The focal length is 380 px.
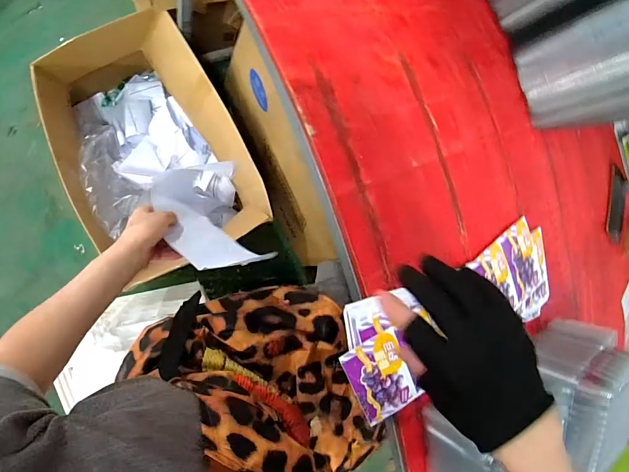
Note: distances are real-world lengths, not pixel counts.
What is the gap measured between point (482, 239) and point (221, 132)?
704 millimetres

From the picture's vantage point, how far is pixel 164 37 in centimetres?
88.1

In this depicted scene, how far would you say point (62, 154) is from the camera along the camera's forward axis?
0.78 meters

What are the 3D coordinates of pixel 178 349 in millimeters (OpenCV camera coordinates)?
(-170, 145, 450)

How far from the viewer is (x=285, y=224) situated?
1296 millimetres

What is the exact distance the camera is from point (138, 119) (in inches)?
40.96

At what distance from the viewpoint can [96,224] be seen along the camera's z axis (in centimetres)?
81.7

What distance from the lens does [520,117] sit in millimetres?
547

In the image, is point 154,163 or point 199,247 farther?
point 154,163

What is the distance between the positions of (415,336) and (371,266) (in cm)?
17.6

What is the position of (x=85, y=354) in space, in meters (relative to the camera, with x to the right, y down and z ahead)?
(-0.546, 0.288, 0.774)

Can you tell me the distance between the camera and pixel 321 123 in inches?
16.74

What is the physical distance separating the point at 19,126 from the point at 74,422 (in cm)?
139.7

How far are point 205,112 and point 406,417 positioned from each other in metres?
0.85

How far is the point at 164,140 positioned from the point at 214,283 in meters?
0.54

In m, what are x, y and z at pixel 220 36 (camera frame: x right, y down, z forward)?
(-0.275, -0.662, 1.106)

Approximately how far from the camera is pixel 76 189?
2.570 ft

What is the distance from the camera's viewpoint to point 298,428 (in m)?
0.48

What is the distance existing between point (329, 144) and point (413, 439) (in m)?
0.40
